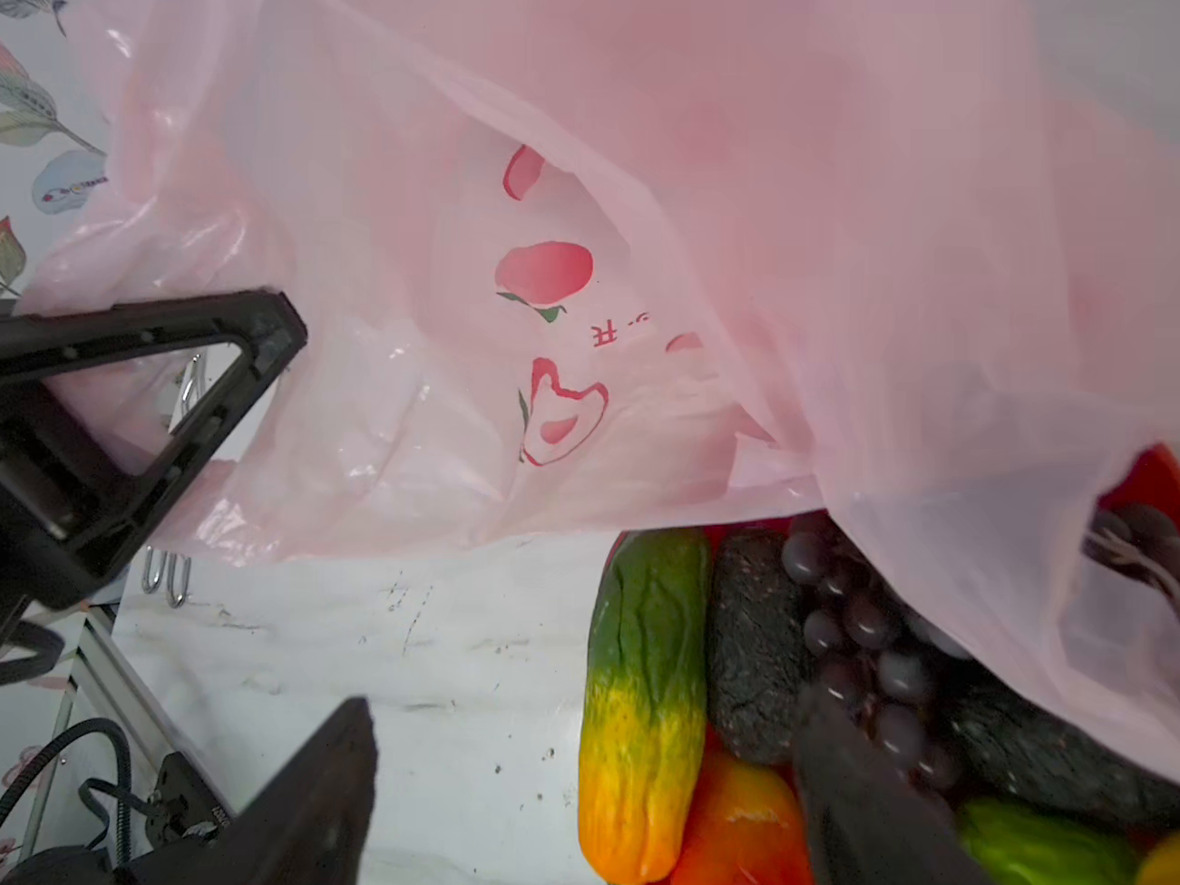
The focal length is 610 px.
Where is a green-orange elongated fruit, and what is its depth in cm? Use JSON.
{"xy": [642, 732], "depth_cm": 22.4}
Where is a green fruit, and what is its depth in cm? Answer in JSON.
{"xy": [1059, 868], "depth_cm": 17.9}
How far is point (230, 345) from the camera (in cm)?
16.3
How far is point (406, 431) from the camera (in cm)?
18.0
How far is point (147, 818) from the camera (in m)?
0.51
